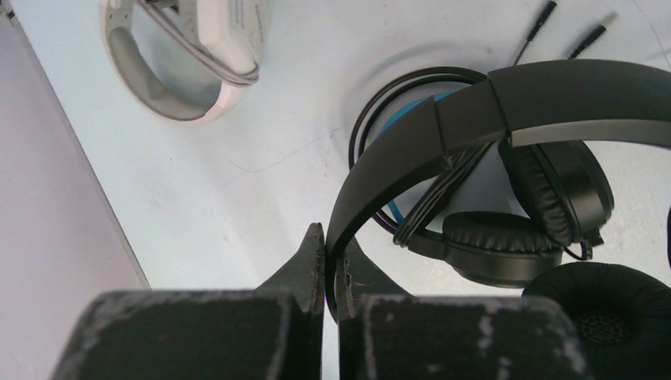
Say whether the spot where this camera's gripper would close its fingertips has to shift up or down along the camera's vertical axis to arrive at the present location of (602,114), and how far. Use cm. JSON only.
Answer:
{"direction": "up", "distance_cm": 3.2}

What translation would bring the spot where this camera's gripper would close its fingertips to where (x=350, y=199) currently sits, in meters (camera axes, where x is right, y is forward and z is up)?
(0.006, -0.054, 0.015)

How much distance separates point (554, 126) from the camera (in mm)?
66

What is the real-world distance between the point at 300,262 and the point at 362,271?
0.02 m

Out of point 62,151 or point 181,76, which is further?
point 62,151

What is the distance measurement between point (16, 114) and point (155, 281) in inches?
12.73

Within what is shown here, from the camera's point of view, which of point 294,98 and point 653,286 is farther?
point 294,98

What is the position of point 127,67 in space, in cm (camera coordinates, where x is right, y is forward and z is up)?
(-24.2, 38.7, 14.1)

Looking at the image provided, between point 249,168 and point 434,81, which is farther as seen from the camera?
point 249,168

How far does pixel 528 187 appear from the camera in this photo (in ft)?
0.85

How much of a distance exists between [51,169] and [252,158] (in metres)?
0.35

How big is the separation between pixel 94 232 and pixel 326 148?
431mm

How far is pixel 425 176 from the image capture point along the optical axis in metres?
0.08

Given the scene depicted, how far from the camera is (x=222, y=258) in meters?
0.47

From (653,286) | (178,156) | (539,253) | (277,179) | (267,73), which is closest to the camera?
(653,286)

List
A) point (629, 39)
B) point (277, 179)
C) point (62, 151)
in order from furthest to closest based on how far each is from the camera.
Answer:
point (62, 151) → point (277, 179) → point (629, 39)

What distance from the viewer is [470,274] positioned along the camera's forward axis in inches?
11.57

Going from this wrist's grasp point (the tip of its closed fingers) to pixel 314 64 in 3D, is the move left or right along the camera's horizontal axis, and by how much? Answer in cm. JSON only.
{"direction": "left", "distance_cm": 2.3}

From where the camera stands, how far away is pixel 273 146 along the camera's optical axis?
41.0 cm

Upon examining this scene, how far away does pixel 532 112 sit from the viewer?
6.8 centimetres

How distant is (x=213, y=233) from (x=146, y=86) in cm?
20.0

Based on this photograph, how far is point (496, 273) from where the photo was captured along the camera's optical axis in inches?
10.85

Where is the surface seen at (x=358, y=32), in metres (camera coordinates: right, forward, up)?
(0.021, 0.352, 0.164)

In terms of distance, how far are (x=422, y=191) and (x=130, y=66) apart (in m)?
0.36

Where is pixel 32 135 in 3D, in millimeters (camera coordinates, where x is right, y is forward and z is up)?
(-466, 513, 84)

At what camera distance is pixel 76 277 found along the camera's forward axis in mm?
506

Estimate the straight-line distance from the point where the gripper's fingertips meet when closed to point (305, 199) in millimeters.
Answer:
267
